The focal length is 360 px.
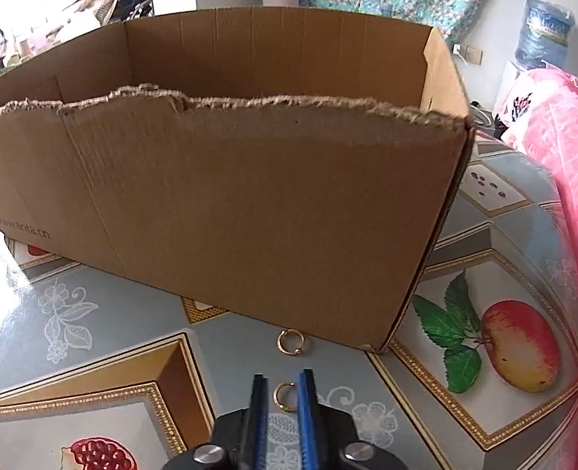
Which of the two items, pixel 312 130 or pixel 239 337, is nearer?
pixel 312 130

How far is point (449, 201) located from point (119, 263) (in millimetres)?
160

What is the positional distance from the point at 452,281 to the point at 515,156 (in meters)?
0.22

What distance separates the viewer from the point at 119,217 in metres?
0.15

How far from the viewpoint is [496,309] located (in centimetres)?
17.8

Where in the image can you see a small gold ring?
[283, 397]

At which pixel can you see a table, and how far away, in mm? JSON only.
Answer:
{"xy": [121, 426], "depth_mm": 130}

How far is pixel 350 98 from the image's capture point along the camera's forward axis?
0.30 m

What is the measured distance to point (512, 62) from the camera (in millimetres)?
1416

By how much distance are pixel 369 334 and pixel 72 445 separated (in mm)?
146

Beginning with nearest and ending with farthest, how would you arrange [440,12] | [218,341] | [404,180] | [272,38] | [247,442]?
[247,442], [404,180], [218,341], [272,38], [440,12]

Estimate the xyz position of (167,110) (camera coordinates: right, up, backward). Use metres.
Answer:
(-0.037, 0.040, -0.103)

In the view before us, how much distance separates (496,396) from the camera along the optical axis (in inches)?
5.51

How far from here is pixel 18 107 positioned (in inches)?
4.43

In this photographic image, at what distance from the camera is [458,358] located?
0.16 m

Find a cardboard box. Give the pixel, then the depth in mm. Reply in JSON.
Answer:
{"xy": [225, 205], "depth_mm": 125}

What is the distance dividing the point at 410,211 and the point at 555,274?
18.0cm

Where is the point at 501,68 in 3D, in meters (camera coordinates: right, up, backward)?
(1.130, 0.958, -1.551)

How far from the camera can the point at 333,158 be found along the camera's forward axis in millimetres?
101
